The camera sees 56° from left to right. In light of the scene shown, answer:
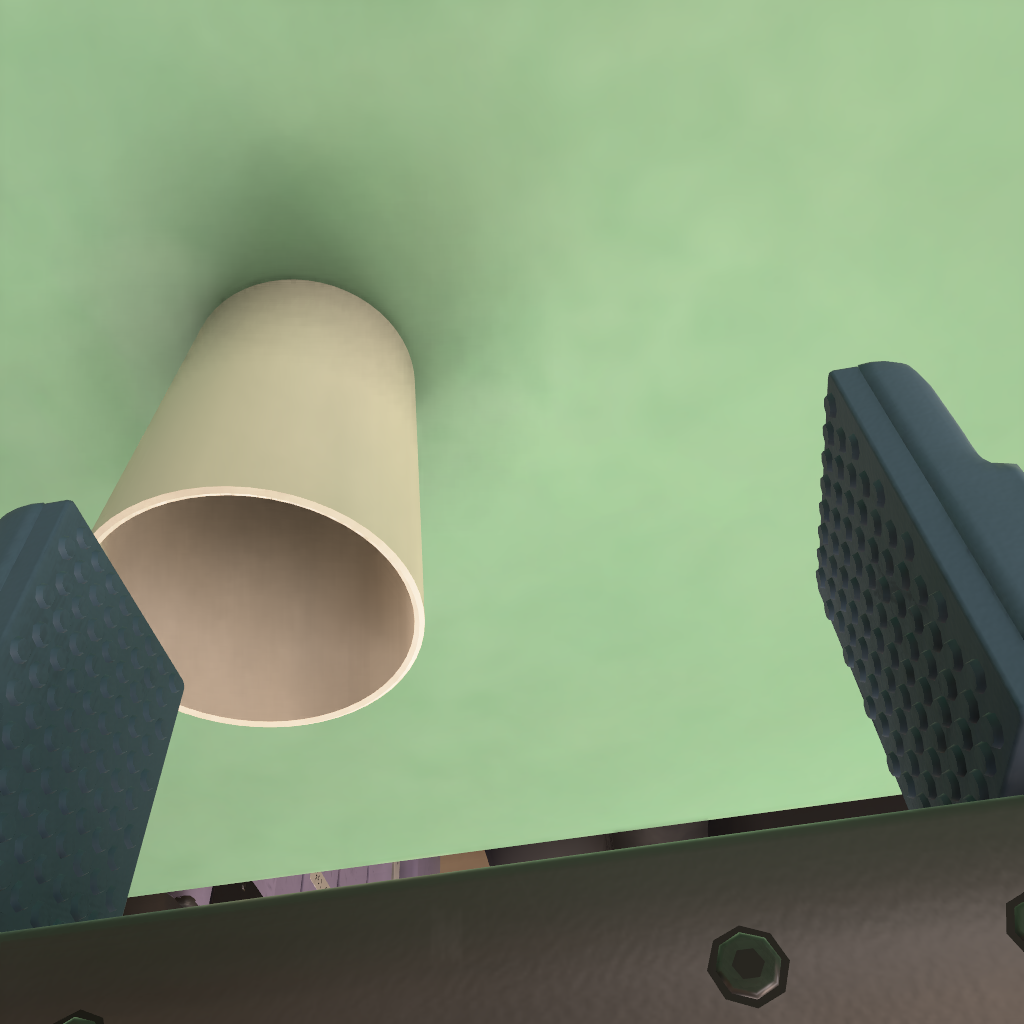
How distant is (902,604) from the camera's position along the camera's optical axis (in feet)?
0.33

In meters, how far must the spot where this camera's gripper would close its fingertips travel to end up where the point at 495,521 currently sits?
0.16

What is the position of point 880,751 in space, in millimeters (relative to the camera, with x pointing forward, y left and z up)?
(382, -146, -95)

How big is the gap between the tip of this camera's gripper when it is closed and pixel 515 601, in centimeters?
18.8

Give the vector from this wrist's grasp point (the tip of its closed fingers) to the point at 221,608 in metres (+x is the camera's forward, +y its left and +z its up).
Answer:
(0.096, 0.063, -0.018)

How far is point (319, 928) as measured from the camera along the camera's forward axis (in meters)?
0.07

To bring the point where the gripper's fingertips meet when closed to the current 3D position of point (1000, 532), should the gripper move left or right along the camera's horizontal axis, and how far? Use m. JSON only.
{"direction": "right", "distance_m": 0.051}

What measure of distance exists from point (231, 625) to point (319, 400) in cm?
6.3

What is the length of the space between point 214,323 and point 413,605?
0.301 ft

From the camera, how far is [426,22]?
204 millimetres

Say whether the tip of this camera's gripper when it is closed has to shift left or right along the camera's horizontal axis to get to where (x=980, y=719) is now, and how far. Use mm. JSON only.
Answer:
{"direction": "right", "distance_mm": 47}

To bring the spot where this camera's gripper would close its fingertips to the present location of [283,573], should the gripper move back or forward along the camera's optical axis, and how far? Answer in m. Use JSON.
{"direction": "forward", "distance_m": 0.110}

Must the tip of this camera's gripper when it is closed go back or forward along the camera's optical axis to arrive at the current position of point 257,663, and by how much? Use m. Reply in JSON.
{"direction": "forward", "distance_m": 0.090}

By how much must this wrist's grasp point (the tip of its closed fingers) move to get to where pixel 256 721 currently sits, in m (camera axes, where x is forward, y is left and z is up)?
(0.079, 0.050, -0.041)

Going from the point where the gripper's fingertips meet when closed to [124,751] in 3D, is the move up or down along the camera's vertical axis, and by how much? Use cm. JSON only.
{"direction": "down", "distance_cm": 2.6}

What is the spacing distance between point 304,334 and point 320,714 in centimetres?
8.4

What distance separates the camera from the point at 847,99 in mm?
218

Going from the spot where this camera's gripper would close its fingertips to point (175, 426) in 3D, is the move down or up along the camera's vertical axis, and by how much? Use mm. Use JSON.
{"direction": "up", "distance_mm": 21}

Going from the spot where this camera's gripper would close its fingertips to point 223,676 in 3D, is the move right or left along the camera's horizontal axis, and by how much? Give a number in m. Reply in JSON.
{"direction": "left", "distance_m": 0.059}

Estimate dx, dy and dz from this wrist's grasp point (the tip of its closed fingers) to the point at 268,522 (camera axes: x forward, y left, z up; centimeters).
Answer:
(12.2, 5.8, 0.2)
